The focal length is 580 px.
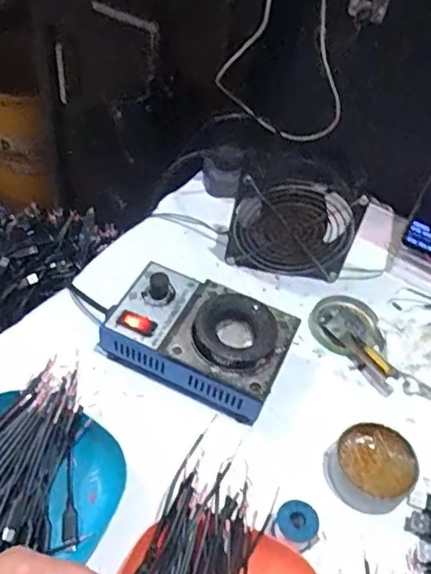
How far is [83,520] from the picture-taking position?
410 millimetres

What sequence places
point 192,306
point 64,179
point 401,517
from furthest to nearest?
point 64,179 > point 192,306 > point 401,517

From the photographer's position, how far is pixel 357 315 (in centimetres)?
58.1

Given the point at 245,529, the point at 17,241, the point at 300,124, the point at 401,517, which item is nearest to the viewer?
the point at 245,529

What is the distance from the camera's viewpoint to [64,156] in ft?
4.117

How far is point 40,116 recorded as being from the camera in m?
1.139

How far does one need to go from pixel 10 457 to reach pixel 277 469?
20.4cm

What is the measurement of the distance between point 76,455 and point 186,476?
0.085 meters

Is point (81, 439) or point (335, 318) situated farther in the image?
point (335, 318)

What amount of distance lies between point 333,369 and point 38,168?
94.8 cm

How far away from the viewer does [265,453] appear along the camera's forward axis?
0.476 metres

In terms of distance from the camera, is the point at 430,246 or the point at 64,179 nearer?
the point at 430,246

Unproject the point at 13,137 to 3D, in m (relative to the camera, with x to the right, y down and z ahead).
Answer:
(-0.419, -0.310, 1.197)

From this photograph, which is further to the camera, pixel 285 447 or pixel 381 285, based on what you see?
pixel 381 285

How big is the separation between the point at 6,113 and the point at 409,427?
0.966 m

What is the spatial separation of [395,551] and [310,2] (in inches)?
19.24

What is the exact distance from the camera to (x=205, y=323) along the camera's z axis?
0.469 m

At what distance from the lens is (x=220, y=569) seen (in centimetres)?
38.7

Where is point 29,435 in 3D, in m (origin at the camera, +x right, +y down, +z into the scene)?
(-0.136, 0.109, 0.426)

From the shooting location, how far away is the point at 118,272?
0.607 m

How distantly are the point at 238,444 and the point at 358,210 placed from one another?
0.791 feet

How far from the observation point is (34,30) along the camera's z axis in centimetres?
95.6

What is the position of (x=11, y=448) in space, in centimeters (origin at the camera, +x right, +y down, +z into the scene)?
(-14.7, 11.7, 41.8)
